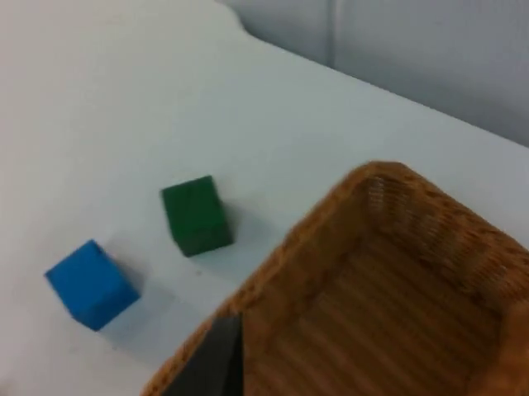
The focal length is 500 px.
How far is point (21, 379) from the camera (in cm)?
42.8
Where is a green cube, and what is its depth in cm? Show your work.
Pixel: (195, 214)
Edges: (186, 182), (207, 251)
Span in pixels = √((207 - 186)² + (251 - 182)²) = 72 px
Real span ≈ 6.6 cm
Distance from the camera = focal length × real span / span in pixels = 500 × 6.6 / 72 = 45.8 cm
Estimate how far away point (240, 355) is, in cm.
10.1
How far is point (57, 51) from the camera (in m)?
0.593
